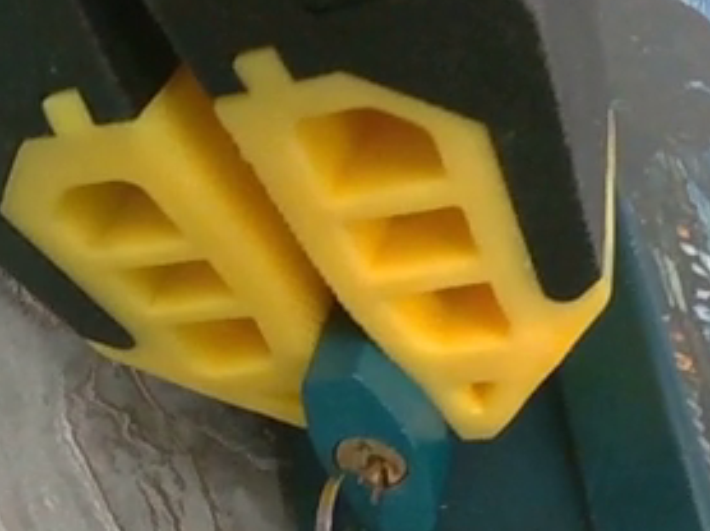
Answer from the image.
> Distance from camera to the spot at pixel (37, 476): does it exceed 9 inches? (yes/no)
No
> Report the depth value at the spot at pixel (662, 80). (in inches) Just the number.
6.4
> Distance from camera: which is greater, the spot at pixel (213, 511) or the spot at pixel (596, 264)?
spot at pixel (213, 511)
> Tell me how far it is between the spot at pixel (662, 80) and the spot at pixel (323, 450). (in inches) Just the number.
3.5
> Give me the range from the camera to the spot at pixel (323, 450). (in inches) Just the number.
4.3
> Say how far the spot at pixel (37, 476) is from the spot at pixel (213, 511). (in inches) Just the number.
1.2
